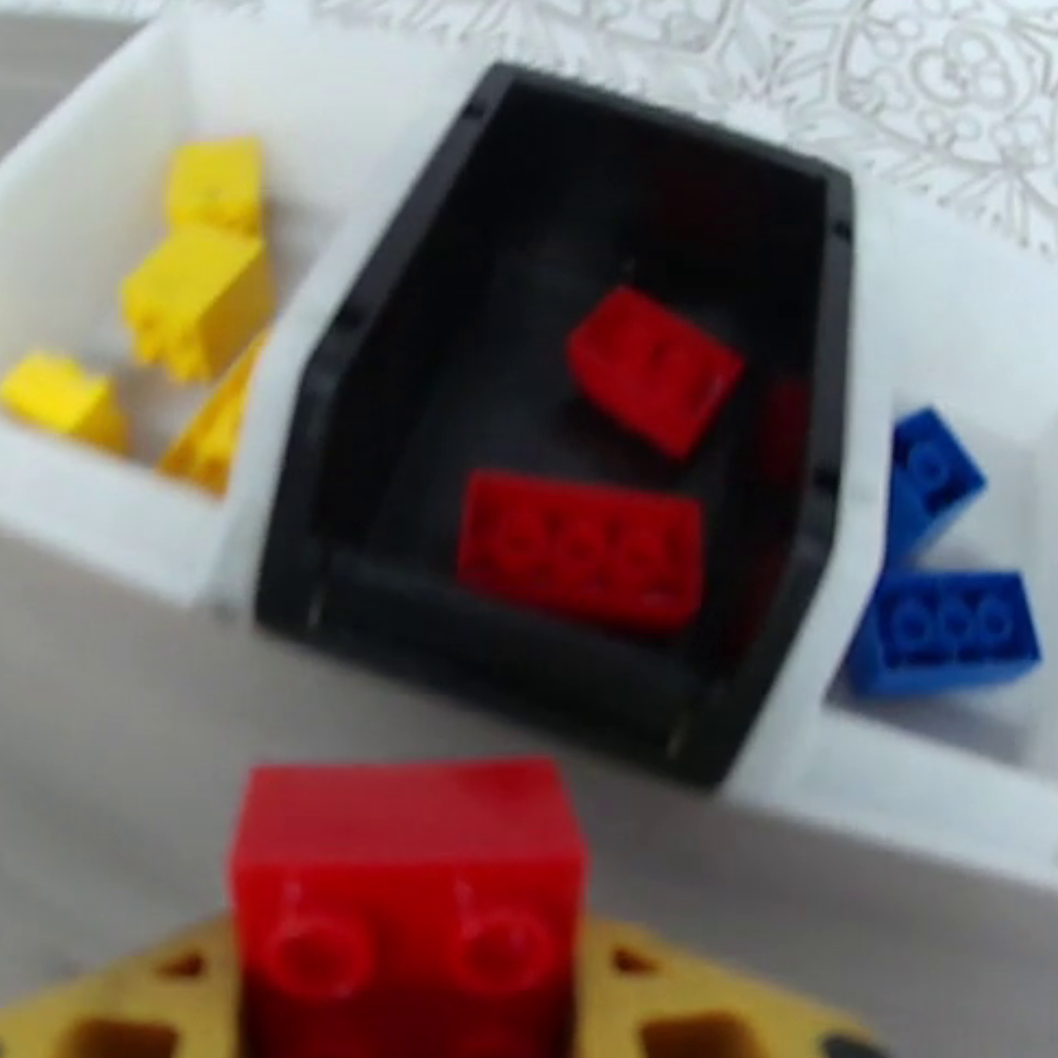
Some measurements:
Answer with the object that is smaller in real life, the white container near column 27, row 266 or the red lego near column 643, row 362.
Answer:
red lego
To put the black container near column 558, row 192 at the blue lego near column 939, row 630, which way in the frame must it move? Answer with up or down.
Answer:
down
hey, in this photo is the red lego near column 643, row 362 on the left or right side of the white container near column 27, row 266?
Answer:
right
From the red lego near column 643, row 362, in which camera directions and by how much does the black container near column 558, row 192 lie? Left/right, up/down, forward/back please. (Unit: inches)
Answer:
left 0.9, then up 2.3, then forward 0.5
